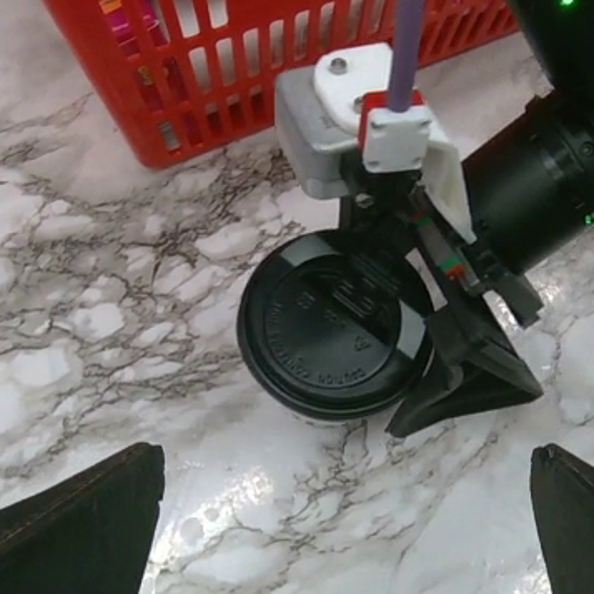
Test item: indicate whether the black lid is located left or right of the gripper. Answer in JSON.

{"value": "left"}

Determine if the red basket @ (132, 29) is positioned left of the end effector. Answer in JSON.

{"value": true}

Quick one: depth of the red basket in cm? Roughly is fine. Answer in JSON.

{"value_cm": 29}

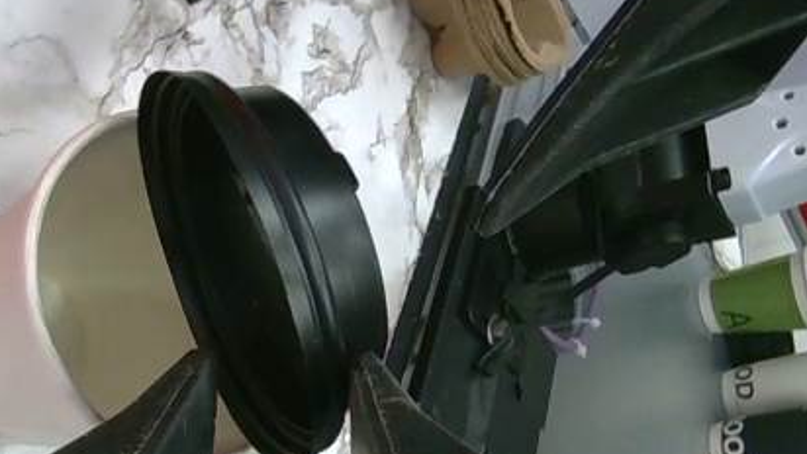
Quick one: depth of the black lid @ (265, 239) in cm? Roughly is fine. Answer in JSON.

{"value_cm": 14}

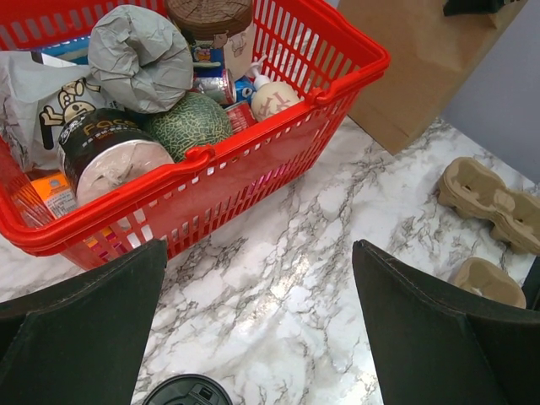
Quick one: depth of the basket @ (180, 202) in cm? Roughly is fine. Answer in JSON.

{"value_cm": 34}

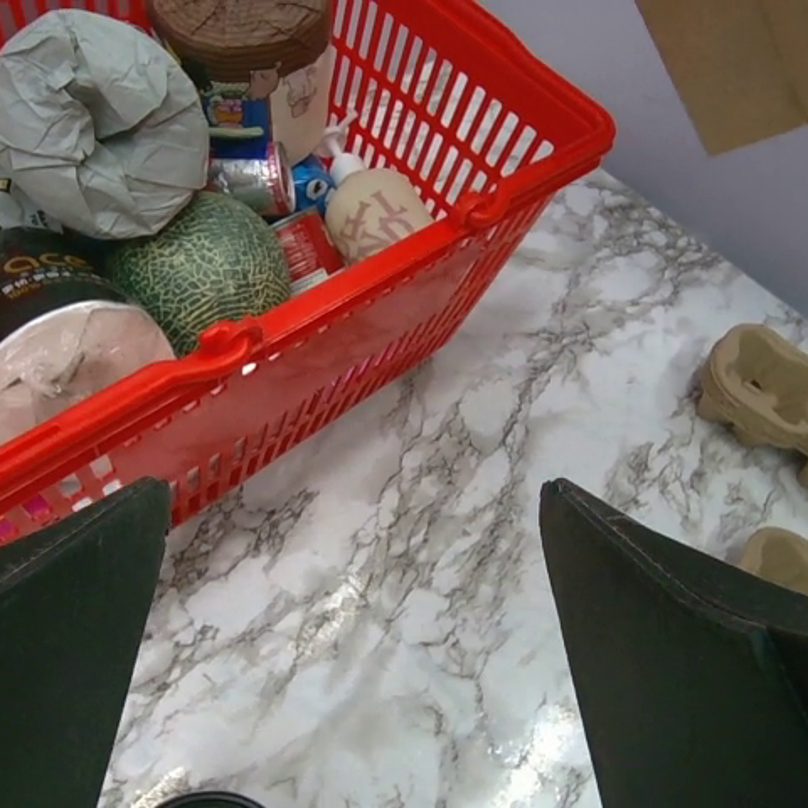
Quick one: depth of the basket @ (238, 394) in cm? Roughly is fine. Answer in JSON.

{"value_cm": 33}

